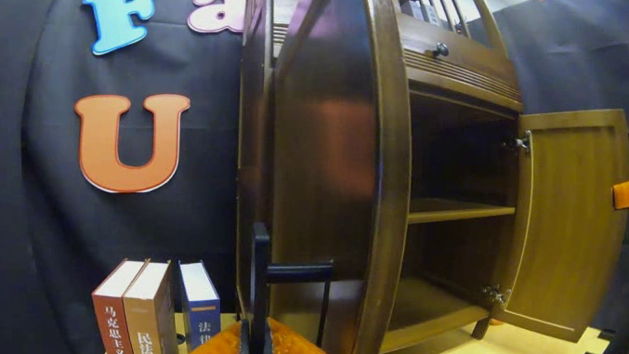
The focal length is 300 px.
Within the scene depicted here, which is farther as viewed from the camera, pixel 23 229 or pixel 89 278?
pixel 89 278

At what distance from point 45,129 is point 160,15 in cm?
49.0

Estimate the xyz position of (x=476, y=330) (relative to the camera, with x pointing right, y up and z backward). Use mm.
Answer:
(413, -399, -550)

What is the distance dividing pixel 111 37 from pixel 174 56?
207 millimetres

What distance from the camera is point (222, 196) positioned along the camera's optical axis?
2.407ft

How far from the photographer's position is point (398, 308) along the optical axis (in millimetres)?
599

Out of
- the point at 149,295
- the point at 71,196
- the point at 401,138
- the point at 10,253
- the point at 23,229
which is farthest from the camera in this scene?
the point at 71,196

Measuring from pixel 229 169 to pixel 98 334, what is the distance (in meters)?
0.69

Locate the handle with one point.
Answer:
[297,273]

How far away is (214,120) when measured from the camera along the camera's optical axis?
0.73 m

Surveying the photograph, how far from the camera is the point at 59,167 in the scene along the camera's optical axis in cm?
54.4

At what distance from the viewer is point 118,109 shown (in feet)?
2.03

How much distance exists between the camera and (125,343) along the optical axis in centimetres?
24.8

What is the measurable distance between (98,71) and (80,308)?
30.07 inches

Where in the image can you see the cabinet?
(339, 160)

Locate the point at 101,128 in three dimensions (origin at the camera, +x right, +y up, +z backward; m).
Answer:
(-0.527, 0.149, -0.600)

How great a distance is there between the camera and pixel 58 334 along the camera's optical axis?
468mm

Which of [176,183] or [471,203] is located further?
[176,183]

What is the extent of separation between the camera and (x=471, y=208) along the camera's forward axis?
496 mm
